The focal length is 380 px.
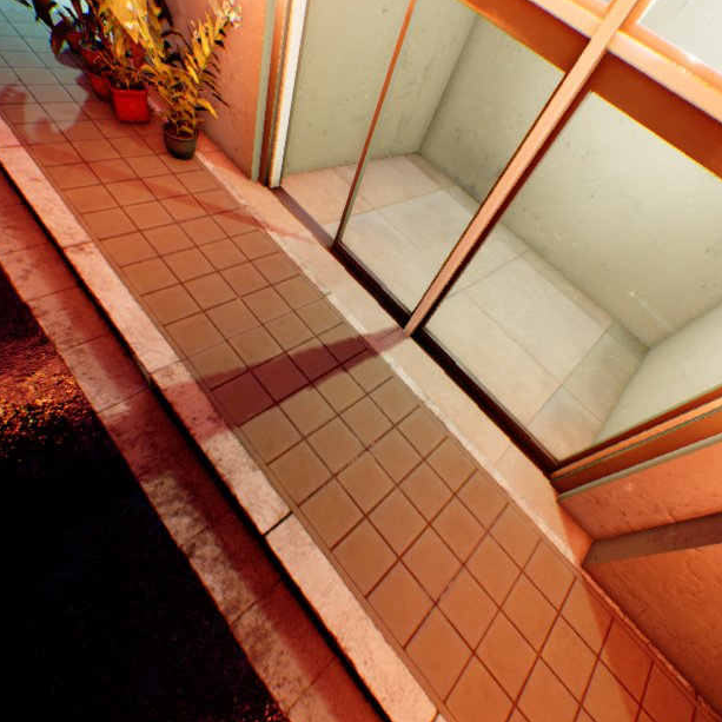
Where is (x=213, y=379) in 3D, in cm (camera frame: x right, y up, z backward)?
(-110, -14, -283)

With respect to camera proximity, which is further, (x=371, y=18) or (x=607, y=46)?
(x=371, y=18)

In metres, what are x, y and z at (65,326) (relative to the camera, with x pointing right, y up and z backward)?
(-2.26, 0.26, -2.91)

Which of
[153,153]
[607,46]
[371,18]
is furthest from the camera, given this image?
[153,153]

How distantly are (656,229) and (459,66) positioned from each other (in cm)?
330

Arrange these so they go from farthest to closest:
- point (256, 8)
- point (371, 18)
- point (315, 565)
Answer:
point (371, 18) > point (256, 8) > point (315, 565)

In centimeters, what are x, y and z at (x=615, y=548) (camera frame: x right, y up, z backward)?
(186, -137, -275)

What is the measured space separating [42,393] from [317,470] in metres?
1.95

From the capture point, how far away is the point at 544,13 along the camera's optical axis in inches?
77.7

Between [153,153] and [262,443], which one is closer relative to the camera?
[262,443]

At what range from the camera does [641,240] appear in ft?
14.6

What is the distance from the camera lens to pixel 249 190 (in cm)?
418

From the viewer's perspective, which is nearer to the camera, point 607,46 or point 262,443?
point 607,46

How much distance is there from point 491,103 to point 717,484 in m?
4.99

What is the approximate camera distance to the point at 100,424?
2.62 m

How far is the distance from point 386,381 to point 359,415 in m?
0.44

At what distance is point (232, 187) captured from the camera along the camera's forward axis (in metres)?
4.11

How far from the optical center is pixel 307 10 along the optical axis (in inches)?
123

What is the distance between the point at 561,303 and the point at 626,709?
397 cm

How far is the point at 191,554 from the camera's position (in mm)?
2372

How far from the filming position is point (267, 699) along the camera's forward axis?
6.98 ft

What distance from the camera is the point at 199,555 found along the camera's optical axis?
2.38 meters

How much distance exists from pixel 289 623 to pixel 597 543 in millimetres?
2395
